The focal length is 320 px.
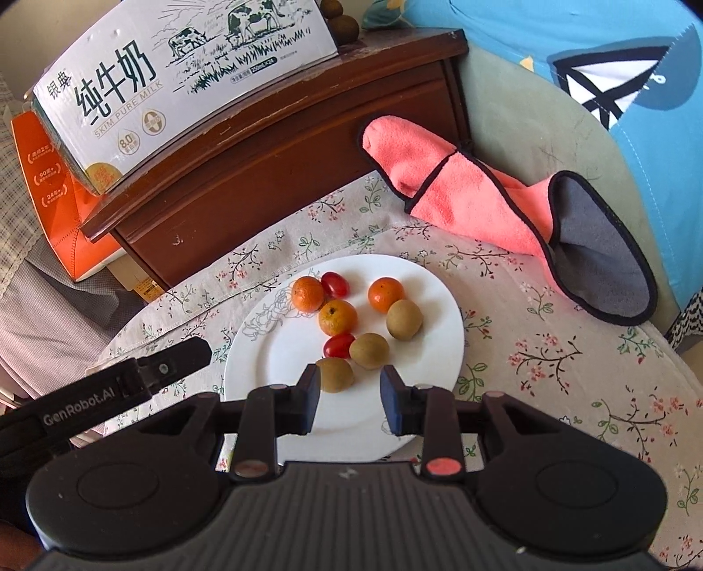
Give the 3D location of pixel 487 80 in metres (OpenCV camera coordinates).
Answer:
(0.148, -0.226, 0.267)

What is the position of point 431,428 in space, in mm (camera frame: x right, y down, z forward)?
(21, 33, 73)

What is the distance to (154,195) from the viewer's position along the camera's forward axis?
11.63 inches

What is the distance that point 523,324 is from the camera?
226 mm

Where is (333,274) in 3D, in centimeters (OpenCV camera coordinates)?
(-1.2, -1.9, 29.7)

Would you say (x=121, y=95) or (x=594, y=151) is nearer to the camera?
(x=594, y=151)

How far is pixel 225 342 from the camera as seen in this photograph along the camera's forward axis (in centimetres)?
32.3

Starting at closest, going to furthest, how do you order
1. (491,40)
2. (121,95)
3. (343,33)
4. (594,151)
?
(594,151) → (491,40) → (121,95) → (343,33)

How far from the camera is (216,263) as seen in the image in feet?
1.181

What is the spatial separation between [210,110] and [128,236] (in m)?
0.180

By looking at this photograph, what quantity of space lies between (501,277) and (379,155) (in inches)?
6.90

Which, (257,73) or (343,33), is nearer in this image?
(257,73)

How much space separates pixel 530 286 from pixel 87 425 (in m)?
0.306

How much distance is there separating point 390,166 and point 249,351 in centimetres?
23.7

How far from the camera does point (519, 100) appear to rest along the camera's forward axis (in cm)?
23.6

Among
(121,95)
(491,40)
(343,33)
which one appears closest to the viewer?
(491,40)

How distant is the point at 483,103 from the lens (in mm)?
298

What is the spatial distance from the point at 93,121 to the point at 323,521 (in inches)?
17.46

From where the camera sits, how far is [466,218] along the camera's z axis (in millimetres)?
302

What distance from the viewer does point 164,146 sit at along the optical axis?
31.3 cm

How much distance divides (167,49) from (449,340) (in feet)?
1.329

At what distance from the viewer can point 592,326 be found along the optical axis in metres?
0.196

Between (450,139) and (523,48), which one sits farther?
(450,139)
